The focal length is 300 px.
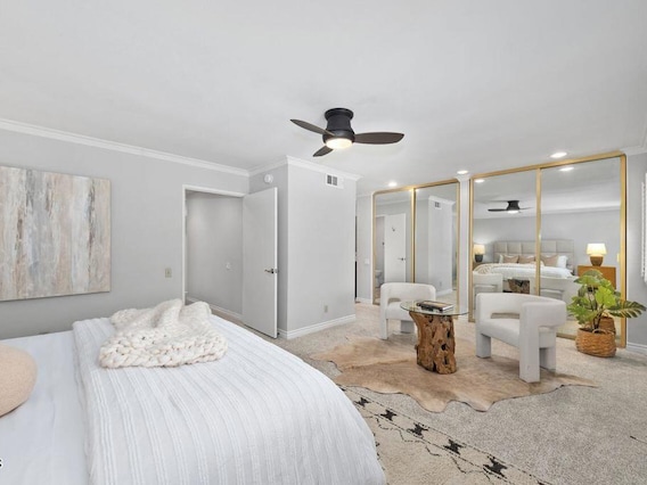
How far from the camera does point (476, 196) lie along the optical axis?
496cm

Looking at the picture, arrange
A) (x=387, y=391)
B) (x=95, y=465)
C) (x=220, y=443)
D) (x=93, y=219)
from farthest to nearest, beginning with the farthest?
(x=93, y=219) > (x=387, y=391) > (x=220, y=443) > (x=95, y=465)

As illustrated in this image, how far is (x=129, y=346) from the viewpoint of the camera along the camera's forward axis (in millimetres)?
1492

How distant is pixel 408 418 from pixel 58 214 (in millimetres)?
3742

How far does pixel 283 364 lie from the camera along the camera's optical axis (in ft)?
4.79

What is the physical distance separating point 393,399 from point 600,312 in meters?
2.80

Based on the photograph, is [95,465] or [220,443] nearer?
[95,465]

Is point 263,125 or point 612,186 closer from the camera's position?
point 263,125

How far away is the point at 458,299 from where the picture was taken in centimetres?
512

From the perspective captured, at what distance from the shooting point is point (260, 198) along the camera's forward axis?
4182 mm

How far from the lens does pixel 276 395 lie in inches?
48.2

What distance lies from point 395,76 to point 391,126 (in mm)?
824

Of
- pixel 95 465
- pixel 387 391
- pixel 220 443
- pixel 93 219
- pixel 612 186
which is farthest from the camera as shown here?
pixel 612 186

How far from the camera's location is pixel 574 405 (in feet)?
7.92

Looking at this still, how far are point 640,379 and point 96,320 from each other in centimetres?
482

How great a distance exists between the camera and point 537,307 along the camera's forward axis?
2.81 metres

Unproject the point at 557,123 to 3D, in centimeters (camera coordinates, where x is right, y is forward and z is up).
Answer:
(221, 288, 113)

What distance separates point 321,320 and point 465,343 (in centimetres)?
193

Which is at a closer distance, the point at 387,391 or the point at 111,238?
the point at 387,391

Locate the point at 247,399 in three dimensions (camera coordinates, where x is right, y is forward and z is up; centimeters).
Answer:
(-30, 117, -61)

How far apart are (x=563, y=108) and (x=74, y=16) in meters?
3.46

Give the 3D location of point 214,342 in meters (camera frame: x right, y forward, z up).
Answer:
(-0.58, 1.58, -0.53)

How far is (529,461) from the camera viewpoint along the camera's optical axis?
1.81 m
